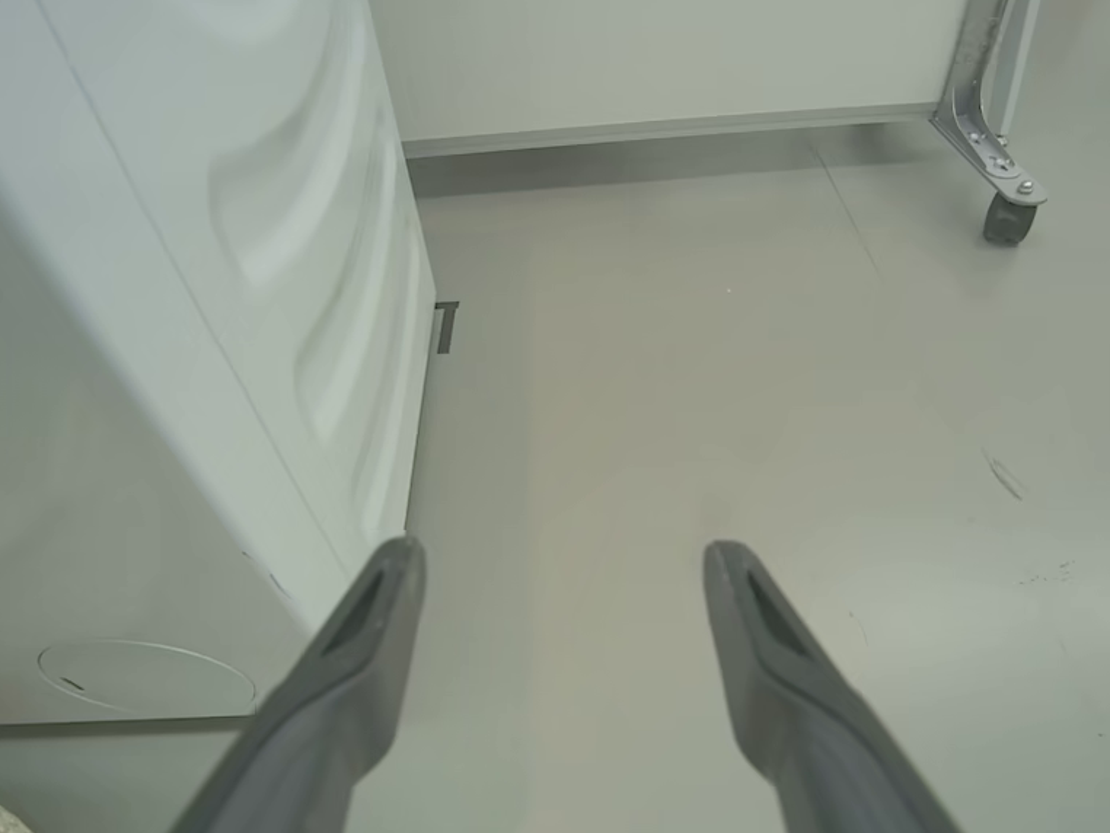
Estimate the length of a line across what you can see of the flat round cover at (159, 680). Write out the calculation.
Actual span ~ 11.8 cm
Endpoints: (42, 680), (251, 680)
Span in the image = 251 - 42 = 209 px
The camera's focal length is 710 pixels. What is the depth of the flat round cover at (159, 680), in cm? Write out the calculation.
Distance = focal length * actual span / span in the image = 710 * 11.8 / 209 = 40.1 cm
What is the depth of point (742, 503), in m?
0.559
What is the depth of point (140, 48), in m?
0.228
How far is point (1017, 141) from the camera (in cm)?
89.7
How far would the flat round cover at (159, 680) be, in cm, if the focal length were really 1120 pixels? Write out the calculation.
Distance = focal length * actual span / span in the image = 1120 * 11.8 / 209 = 63.2 cm
